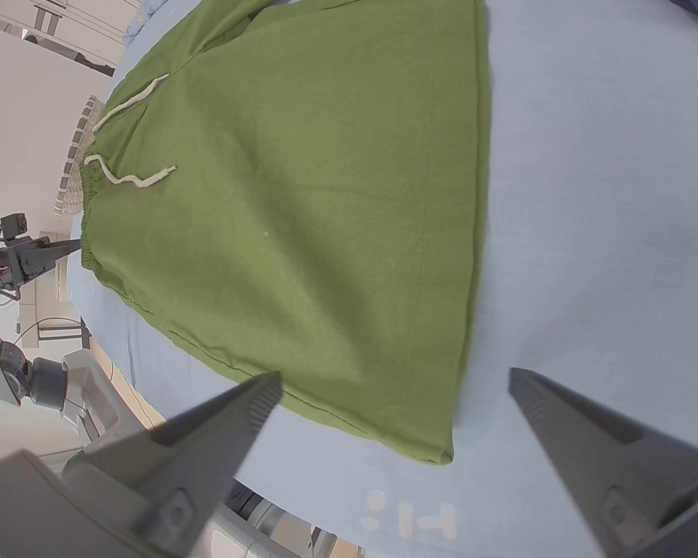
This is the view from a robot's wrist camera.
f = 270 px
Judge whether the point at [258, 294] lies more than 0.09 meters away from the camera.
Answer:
yes
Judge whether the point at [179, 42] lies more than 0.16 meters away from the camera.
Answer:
yes
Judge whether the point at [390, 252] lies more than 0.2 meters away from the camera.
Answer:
no
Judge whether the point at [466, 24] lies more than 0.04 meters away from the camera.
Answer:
yes
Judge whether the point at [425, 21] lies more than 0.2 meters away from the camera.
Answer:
no
